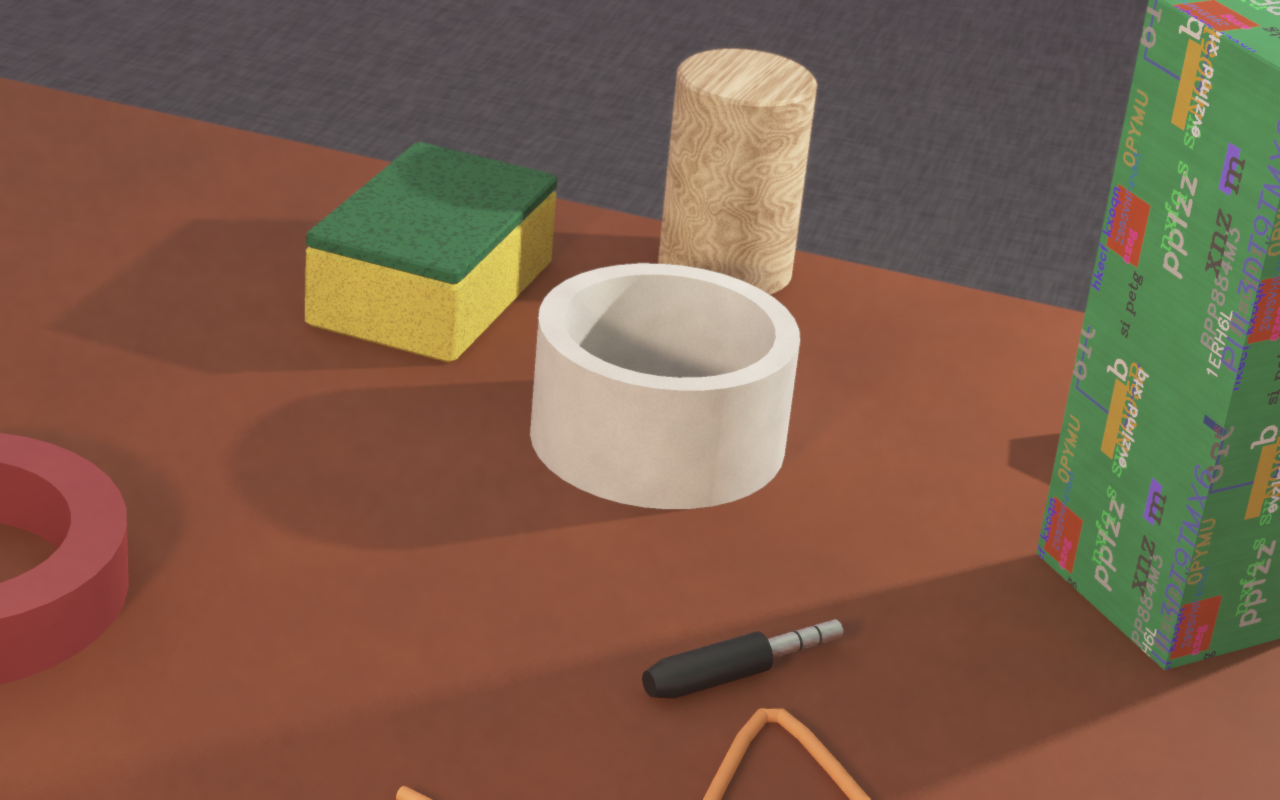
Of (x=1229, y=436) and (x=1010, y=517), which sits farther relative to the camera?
(x=1010, y=517)

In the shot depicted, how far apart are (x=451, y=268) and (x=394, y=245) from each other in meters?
0.027

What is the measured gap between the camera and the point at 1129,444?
2.518ft

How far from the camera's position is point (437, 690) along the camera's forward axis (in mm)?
731

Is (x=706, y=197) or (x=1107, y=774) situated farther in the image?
(x=706, y=197)

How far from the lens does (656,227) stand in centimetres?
102.1

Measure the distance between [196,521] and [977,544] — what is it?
268 millimetres

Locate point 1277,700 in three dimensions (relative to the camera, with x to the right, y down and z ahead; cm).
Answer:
(20.4, 9.6, 76.4)

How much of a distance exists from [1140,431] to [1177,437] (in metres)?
0.018

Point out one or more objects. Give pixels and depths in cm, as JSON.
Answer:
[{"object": "sponge", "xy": [429, 251], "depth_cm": 89.6}]

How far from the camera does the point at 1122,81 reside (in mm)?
2880

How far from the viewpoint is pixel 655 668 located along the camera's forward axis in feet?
2.398

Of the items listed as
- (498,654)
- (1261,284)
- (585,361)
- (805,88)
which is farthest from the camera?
(805,88)

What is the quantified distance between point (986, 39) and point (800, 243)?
0.668 meters

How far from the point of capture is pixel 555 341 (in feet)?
2.716

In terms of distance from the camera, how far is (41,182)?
1.008m

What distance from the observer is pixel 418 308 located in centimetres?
89.6

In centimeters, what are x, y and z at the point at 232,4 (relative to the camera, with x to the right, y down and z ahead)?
(-48.7, -47.3, 284.9)
